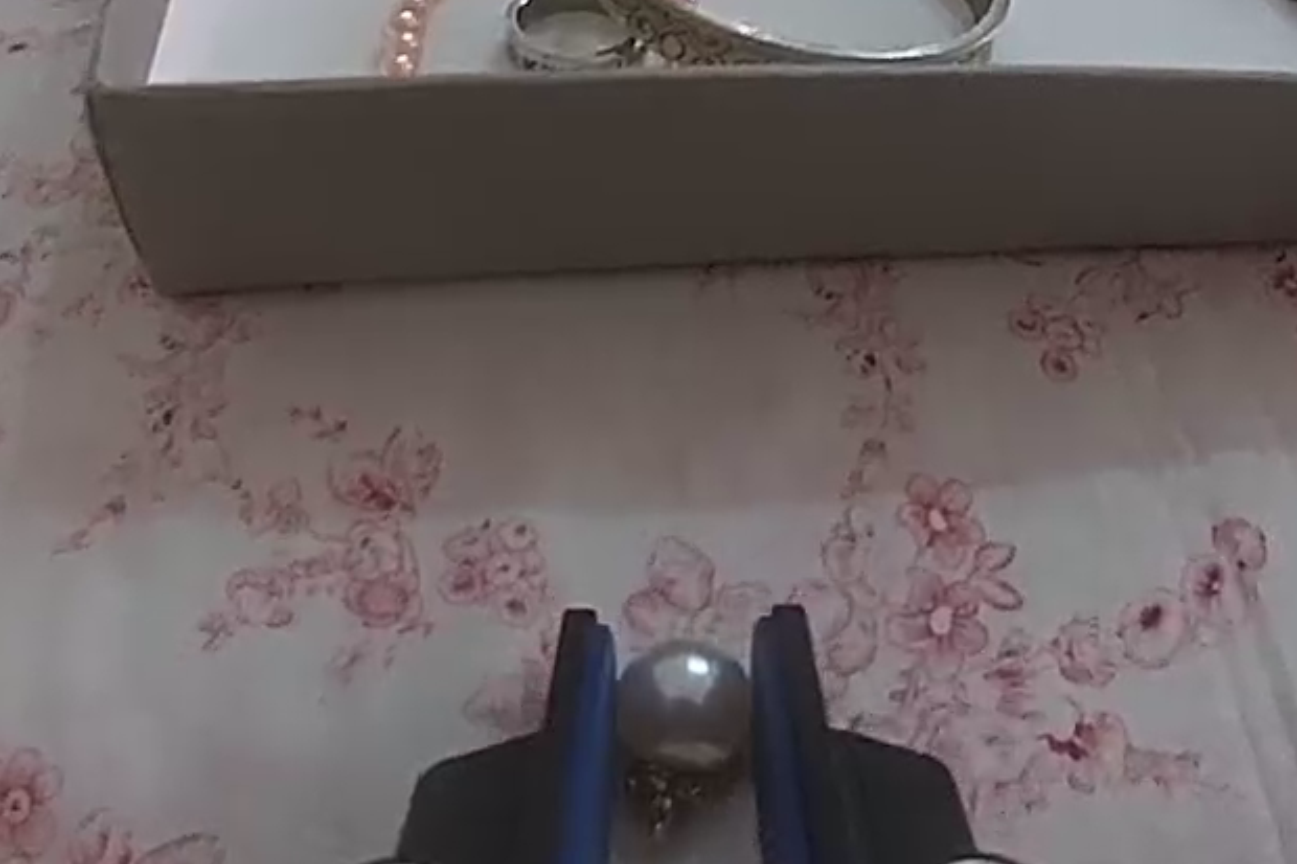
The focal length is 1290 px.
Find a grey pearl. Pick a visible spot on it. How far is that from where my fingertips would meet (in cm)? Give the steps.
Where the fingertips would meet: pixel (682, 673), depth ≈ 13.1 cm
Grey pearl: pixel (683, 695), depth ≈ 12.0 cm
Forward = object depth - fingertip depth = 12.0 - 13.1 = -1.1 cm
Right of the fingertips ≈ 0.0 cm
Down from the fingertips ≈ -0.1 cm
Total distance = sqrt(forward^2 + right^2 + down^2) = sqrt((-1.1)^2 + 0.0^2 + (-0.1)^2) = 1.1 cm
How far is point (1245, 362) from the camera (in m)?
0.16
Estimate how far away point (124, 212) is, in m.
0.14
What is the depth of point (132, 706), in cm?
12.2
